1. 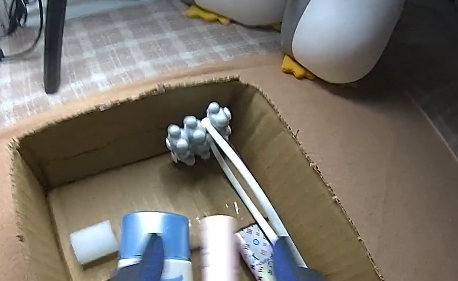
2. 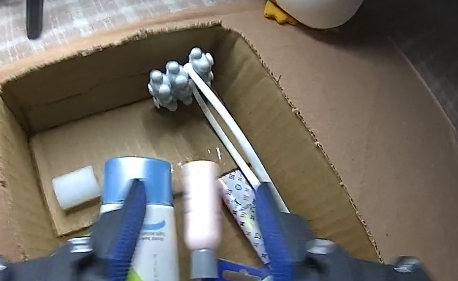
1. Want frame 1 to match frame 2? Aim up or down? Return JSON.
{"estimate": "down"}
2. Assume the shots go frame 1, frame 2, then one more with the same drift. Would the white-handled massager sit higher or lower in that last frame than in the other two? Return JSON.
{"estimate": "higher"}
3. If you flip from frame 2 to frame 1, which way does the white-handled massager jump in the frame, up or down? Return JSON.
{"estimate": "down"}
